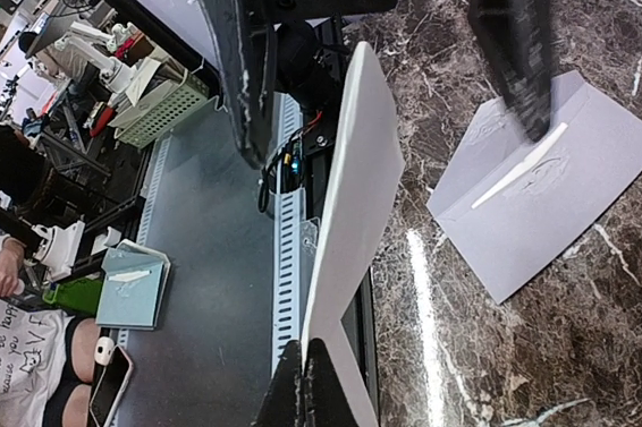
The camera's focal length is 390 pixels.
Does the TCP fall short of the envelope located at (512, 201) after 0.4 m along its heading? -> no
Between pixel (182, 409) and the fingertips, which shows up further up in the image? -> the fingertips
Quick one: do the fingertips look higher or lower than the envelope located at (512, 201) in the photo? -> lower
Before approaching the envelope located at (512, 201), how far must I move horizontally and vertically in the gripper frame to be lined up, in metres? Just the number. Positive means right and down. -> +0.191, +0.088
